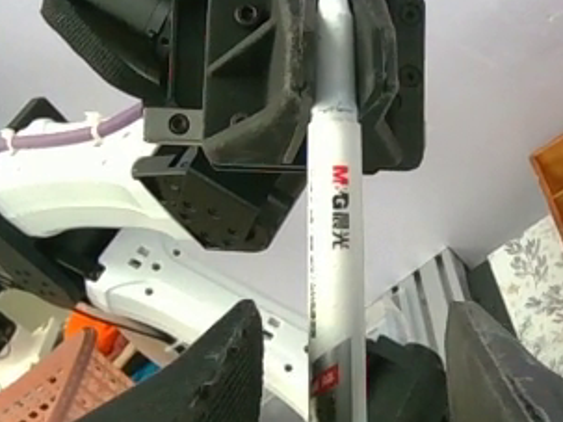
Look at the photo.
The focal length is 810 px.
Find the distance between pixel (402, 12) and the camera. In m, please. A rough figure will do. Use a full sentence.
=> The range from the camera to pixel (402, 12) is 0.23 m.
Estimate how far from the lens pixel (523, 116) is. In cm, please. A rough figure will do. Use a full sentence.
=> From the lens, pixel (523, 116) is about 78 cm away.
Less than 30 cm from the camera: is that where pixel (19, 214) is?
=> no
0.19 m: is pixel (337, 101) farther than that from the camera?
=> no
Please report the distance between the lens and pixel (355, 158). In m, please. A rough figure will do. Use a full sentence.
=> Looking through the camera, pixel (355, 158) is about 0.15 m away.
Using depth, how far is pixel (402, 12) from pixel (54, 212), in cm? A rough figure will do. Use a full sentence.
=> The direct distance between pixel (402, 12) and pixel (54, 212) works out to 34 cm.
